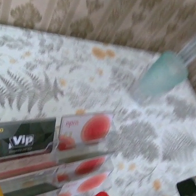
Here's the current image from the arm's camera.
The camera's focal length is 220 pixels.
The credit cards seen at (21, 140) lies roughly 21.5 cm from the fingertips.
